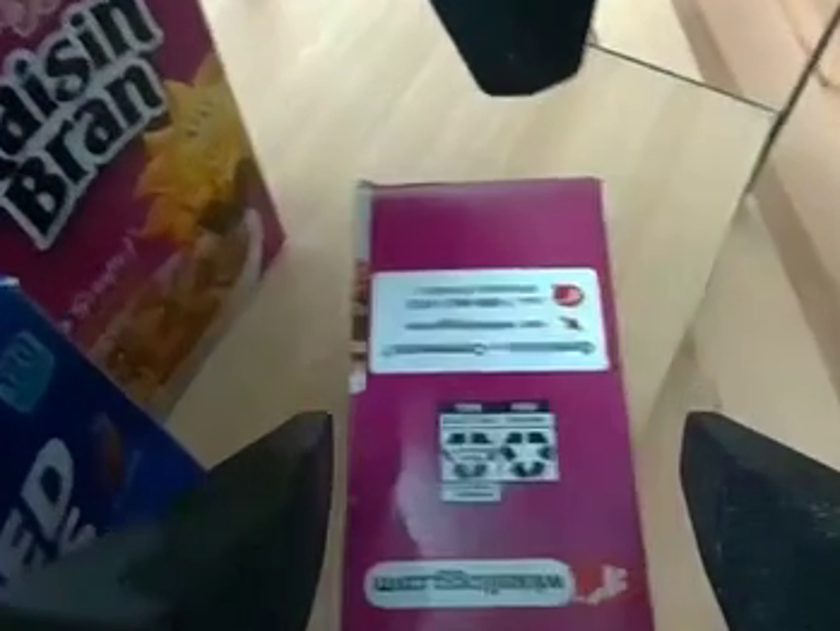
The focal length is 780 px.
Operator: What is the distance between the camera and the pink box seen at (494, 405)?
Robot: 12 centimeters
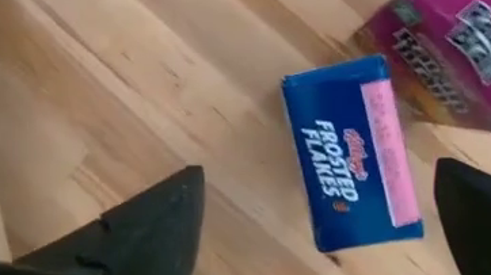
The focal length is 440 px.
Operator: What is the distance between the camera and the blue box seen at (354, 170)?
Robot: 16 centimeters
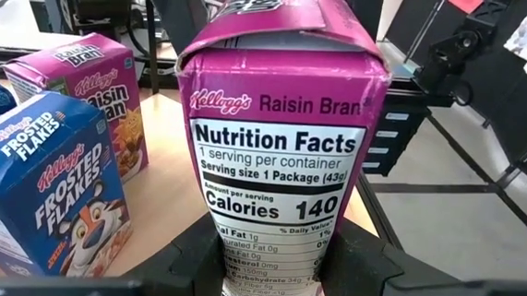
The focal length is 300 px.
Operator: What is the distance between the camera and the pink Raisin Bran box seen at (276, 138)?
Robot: 6 centimeters
